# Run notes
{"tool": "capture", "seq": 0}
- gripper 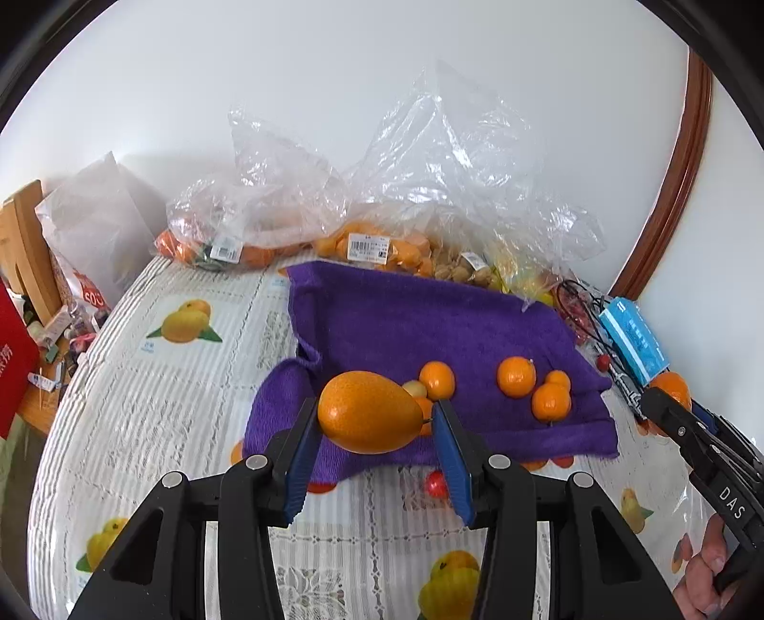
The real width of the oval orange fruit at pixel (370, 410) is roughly 1.6 inches.
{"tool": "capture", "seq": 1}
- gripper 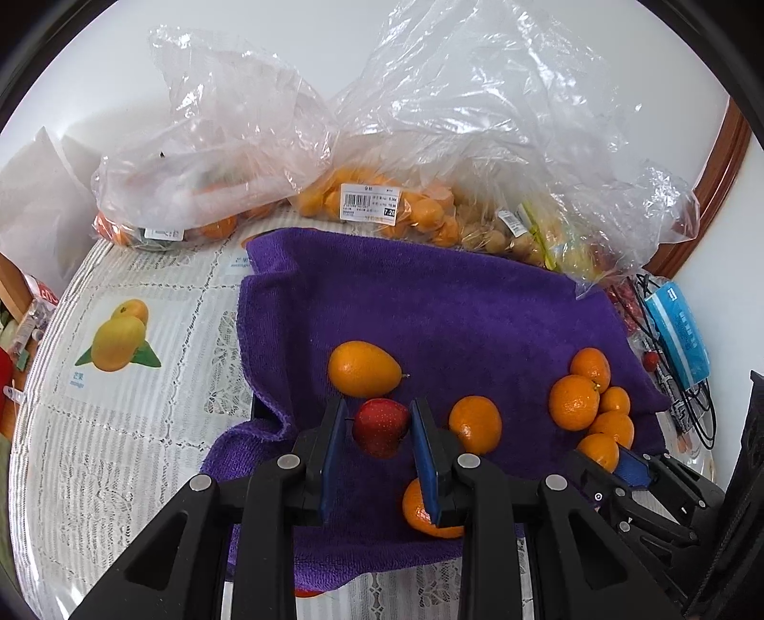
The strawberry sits 4.2 inches from the camera.
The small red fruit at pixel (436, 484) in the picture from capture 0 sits 7.5 inches from the camera.
